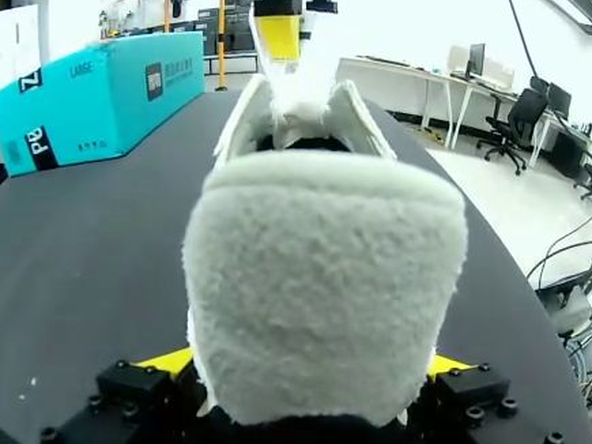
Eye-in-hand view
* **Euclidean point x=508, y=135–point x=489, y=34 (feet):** 5
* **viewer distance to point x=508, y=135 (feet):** 8
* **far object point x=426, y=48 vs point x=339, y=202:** point x=426, y=48
